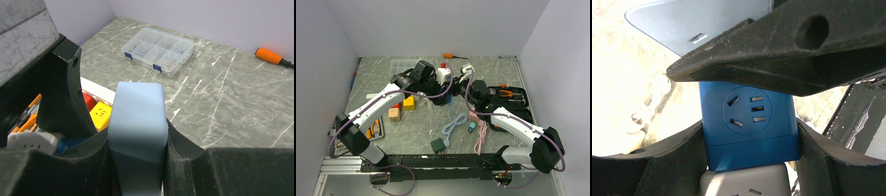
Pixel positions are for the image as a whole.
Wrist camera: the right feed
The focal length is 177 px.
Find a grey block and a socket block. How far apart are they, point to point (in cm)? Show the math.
Grey block: pixel (745, 182), depth ≈ 10.3 cm
Socket block: pixel (749, 118), depth ≈ 10.6 cm
Offset across the image ≈ 3.7 cm
Depth offset = 10.6 − 10.3 = 0.3 cm
Total distance = √(offset across the image² + depth offset²) = √(3.7² + 0.3²) = 3.7 cm
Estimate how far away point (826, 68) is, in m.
0.08
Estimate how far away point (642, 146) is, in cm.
33.5
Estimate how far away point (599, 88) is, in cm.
31.5
